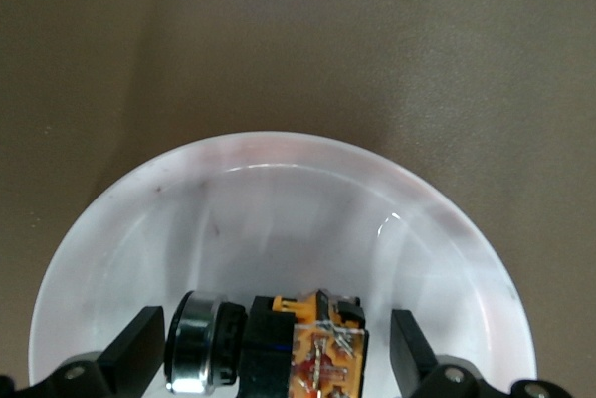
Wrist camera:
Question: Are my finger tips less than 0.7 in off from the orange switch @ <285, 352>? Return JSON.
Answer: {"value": false}

